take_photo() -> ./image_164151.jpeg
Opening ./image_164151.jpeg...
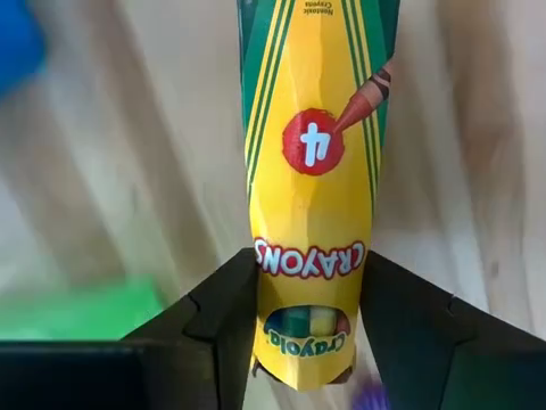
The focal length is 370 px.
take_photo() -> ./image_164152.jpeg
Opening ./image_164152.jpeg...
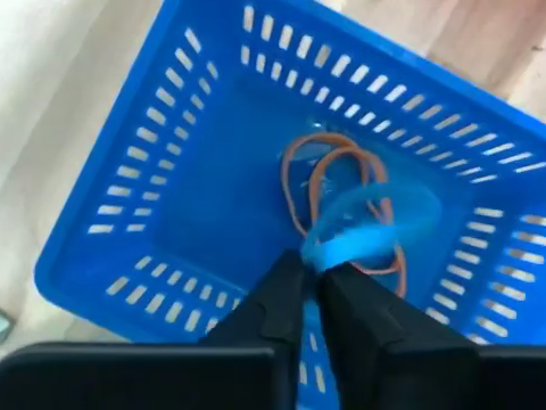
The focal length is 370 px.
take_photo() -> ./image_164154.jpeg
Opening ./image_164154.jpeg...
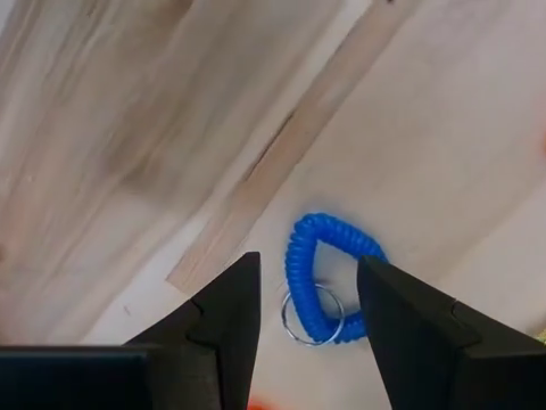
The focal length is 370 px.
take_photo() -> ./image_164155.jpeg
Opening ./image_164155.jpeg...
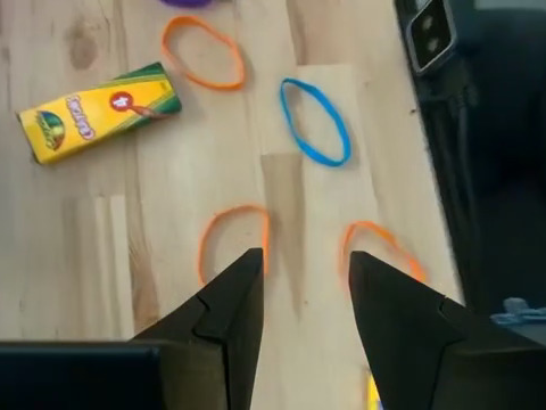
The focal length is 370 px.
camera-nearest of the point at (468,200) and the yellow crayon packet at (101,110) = yellow crayon packet at (101,110)
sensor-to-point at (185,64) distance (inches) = 10.7
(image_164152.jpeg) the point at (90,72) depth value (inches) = 6.3
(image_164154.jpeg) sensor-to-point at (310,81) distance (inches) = 4.8
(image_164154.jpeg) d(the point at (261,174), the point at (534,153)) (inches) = 3.9
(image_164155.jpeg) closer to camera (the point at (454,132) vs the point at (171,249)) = point at (171,249)
